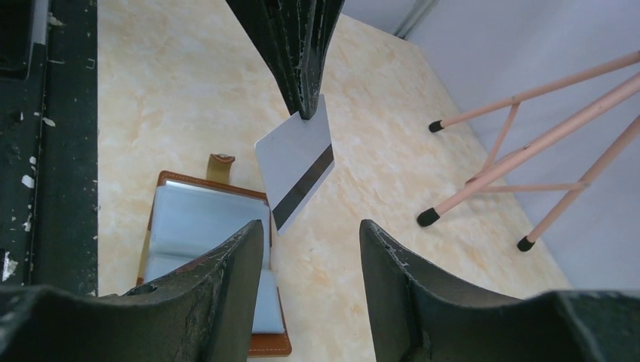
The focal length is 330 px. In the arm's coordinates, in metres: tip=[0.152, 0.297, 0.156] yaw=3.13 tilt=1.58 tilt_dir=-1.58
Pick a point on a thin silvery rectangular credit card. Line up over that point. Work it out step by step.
Thin silvery rectangular credit card: pixel (294, 151)
Where the gripper would land: (211, 318)
Gap right in the image ~ -0.010 m, ignoring height (the point only appears right of the landing spot because of the viewpoint)
Gap up in the image ~ 0.048 m
Image right, in the arm's axes = (cos(yaw), sin(yaw)) = (cos(3.13), sin(3.13)) = (-1.000, 0.012)
Image up, in the arm's axes = (-sin(yaw), cos(yaw)) = (-0.012, -1.000)
Move = gap right * image right + gap up * image up = -0.010 * (-1.000, 0.012) + 0.048 * (-0.012, -1.000) = (0.009, -0.048) m
New position = tip + move = (0.152, 0.297) + (0.009, -0.048) = (0.161, 0.249) m
Distance to move = sqrt(0.009**2 + (-0.048)**2) = 0.049 m
Lined up to begin with (within 0.02 m)? 0.049 >= 0.02, so no
